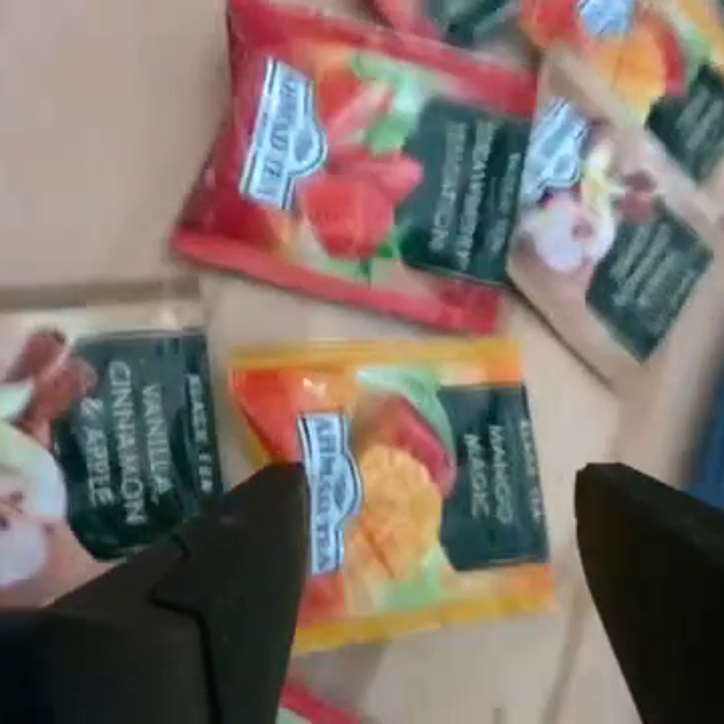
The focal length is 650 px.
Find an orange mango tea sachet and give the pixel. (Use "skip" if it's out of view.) x=407, y=489
